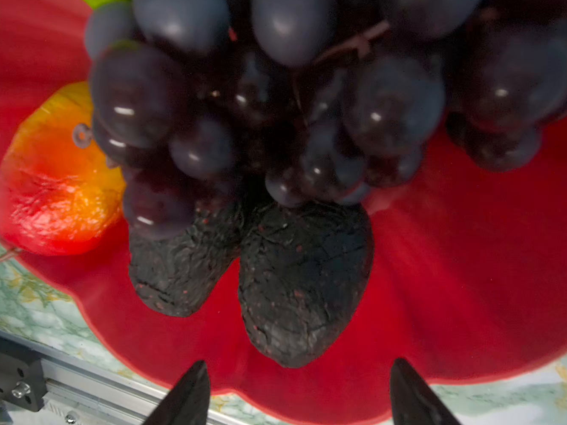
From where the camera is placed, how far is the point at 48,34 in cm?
12.5

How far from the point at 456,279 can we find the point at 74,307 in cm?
25.7

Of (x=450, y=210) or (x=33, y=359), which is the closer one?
(x=450, y=210)

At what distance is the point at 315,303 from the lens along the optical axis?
0.096m

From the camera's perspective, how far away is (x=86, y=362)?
0.798ft

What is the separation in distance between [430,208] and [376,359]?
0.230ft

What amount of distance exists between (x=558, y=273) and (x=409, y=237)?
0.177ft

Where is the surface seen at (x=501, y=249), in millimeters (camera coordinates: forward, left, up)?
(110, -86, -14)

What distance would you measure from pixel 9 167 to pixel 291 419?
151 millimetres

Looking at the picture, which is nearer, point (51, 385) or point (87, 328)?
point (87, 328)

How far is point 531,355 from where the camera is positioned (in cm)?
9.6

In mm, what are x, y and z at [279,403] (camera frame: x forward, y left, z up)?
(132, 2, -83)

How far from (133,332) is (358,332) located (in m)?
0.113

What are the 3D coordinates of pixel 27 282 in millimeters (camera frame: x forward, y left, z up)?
(224, 195, -50)

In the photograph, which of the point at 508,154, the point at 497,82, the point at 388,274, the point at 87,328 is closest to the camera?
the point at 497,82

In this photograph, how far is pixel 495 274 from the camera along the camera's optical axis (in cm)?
11.0

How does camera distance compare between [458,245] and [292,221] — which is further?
[458,245]

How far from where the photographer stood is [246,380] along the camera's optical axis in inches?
5.45

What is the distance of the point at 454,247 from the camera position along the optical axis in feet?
0.404

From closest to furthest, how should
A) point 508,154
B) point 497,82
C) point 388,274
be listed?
point 497,82
point 508,154
point 388,274

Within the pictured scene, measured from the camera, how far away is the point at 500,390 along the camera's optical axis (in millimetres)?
164

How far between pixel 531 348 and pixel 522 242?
0.035 meters

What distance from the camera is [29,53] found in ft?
0.408
